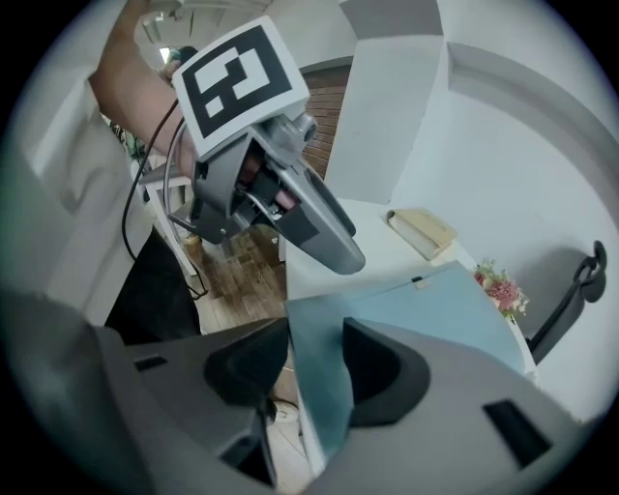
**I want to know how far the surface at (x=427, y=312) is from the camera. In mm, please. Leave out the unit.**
123

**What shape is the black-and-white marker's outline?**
square

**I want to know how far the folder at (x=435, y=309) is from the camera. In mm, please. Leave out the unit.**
126

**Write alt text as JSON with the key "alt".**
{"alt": "Fisheye view of a hand holding a grey gripper device above a white table"}

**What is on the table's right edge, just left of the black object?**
pink flowers

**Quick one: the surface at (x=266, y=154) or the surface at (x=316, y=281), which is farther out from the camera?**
surface at (x=316, y=281)

